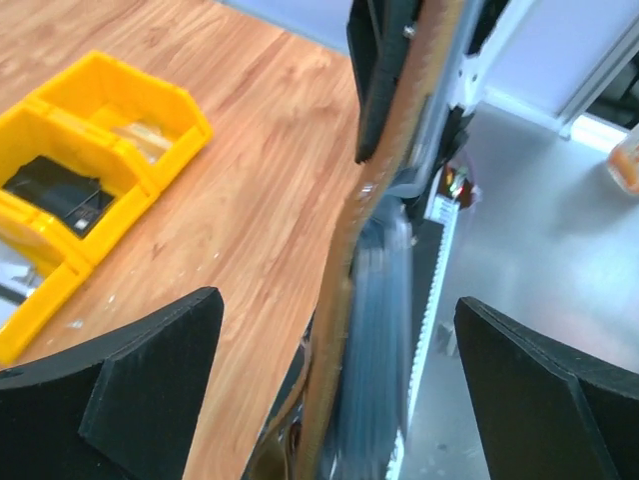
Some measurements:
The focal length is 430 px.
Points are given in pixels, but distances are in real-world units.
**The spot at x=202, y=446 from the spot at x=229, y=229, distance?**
Around 0.253 metres, point to point.

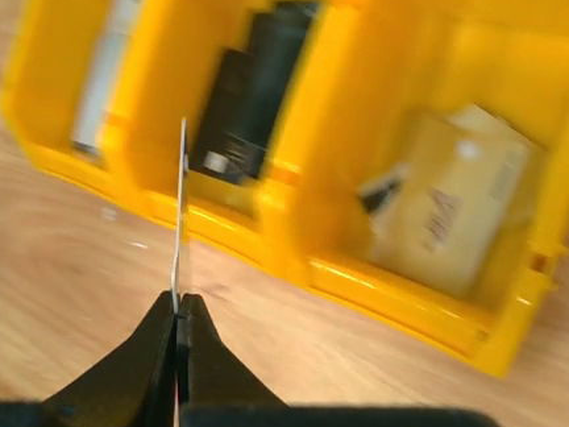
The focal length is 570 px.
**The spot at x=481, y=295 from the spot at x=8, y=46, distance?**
Around 0.465 metres, point to point.

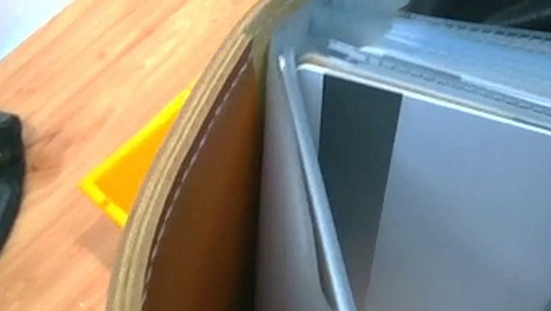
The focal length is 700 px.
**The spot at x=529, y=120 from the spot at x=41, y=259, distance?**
Around 0.591 metres, point to point.

